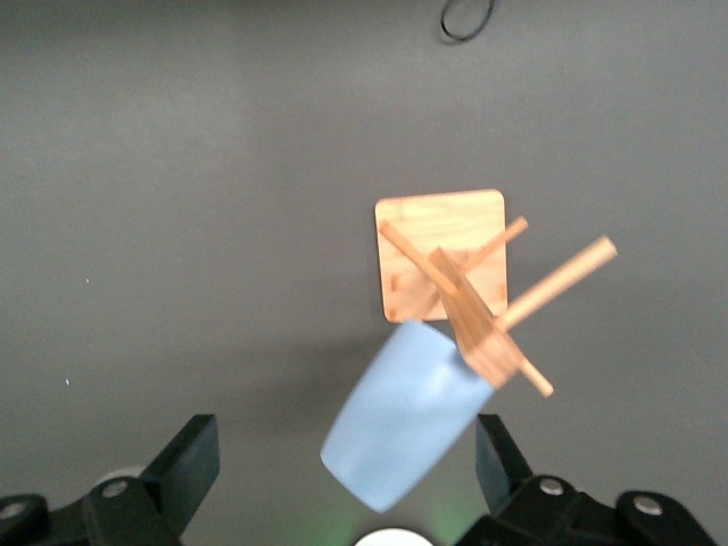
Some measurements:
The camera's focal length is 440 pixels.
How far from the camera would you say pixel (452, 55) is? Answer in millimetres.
about 520 mm
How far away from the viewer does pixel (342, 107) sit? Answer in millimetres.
about 539 mm
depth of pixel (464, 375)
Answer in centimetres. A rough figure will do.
about 26 cm
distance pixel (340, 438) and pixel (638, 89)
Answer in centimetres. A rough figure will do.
about 52 cm
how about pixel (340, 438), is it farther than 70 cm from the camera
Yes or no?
no
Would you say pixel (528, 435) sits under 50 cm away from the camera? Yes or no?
no
